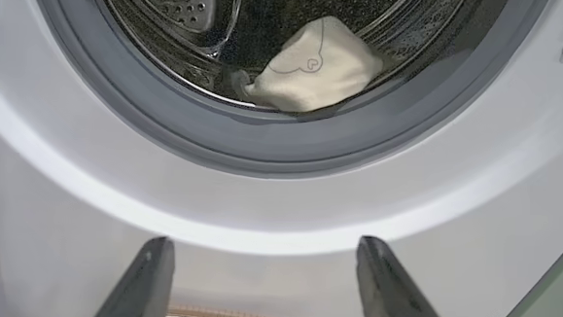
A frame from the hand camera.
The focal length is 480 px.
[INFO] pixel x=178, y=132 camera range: 0.37 m
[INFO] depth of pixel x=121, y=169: 0.38 m
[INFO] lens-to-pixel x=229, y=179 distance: 0.39 m
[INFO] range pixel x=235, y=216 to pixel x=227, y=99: 0.10 m
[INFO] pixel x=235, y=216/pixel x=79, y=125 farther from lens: Pixel x=235, y=216
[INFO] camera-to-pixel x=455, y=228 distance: 0.40 m
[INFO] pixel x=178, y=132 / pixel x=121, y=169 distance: 0.06 m
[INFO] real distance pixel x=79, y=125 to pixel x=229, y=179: 0.12 m
